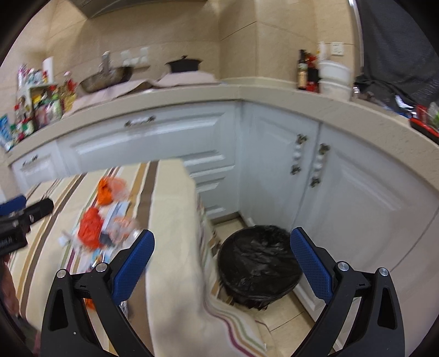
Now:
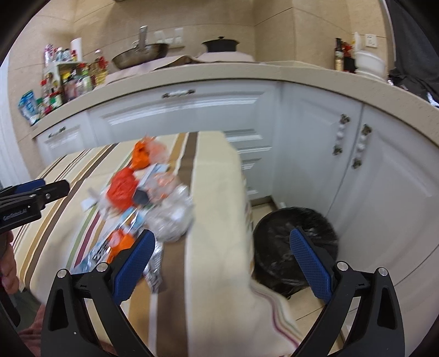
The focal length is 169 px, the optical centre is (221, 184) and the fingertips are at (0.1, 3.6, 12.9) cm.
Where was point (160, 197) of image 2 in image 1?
[121, 238]
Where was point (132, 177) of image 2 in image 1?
[97, 217]
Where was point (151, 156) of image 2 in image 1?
[114, 194]
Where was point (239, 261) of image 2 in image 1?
[190, 293]
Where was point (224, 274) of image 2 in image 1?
[178, 304]
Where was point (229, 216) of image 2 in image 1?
[181, 252]
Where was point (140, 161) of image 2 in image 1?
[104, 198]
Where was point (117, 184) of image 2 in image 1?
[85, 226]
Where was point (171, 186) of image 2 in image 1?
[130, 226]
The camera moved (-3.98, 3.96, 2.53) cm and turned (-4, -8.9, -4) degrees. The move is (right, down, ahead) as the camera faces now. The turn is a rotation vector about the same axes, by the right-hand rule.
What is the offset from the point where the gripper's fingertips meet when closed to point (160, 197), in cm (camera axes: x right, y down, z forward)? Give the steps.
Match in image 1: (121, 238)
Lens distortion: too large to triangulate
Estimated depth ≈ 20.8 cm
Right of the camera ≈ -7.9 cm
Down from the camera ≈ 1.7 cm
From the fingertips = (right, down, depth) − fingertips = (-7.9, 1.7, 20.8) − (0.1, 3.6, 12.9) = (-8.0, -1.9, 7.9) cm
Between the fingers? no
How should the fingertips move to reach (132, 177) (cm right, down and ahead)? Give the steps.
Match in image 1: (97, 217)
Lens distortion: too large to triangulate
Estimated depth ≈ 25.1 cm
Right of the camera ≈ -14.8 cm
Down from the camera ≈ -1.2 cm
From the fingertips = (right, down, depth) − fingertips = (-14.8, -1.2, 25.1) − (0.1, 3.6, 12.9) = (-14.9, -4.8, 12.2) cm
Between the fingers? no
